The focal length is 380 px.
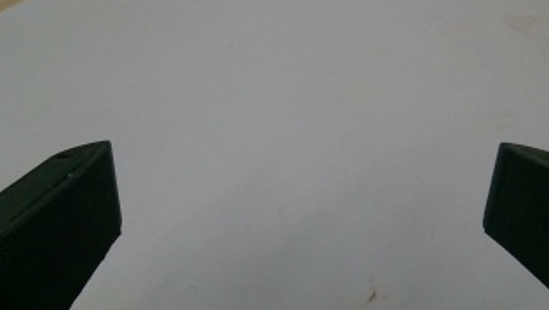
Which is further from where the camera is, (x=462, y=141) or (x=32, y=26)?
(x=32, y=26)

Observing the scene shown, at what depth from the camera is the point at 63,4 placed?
12.92 inches

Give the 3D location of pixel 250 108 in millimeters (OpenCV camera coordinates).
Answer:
(-14, -27, 220)

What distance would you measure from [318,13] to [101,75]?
158 millimetres

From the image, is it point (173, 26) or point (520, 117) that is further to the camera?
point (173, 26)

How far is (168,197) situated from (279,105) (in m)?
0.081

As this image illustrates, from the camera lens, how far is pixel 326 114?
0.209 metres

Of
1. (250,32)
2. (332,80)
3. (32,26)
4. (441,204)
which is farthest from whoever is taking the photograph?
(32,26)

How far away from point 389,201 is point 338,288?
4.6cm

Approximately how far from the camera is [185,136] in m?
0.214

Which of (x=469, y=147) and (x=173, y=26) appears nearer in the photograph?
(x=469, y=147)

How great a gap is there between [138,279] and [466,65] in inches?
8.19

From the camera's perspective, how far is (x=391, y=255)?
158 millimetres

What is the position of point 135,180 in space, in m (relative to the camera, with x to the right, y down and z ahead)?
(-0.074, 0.013, 0.201)

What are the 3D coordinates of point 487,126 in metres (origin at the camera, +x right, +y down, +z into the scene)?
(0.107, -0.015, 0.190)

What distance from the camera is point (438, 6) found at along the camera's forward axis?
25.4cm

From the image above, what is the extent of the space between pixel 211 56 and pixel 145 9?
94 mm

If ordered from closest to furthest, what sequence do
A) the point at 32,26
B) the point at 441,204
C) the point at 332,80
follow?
the point at 441,204, the point at 332,80, the point at 32,26

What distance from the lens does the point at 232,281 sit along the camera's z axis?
0.161 m

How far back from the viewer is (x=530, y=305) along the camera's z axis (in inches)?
5.50

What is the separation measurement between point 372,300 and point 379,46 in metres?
0.156

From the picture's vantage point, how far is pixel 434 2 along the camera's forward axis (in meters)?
0.257

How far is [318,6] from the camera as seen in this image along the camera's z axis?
0.273m
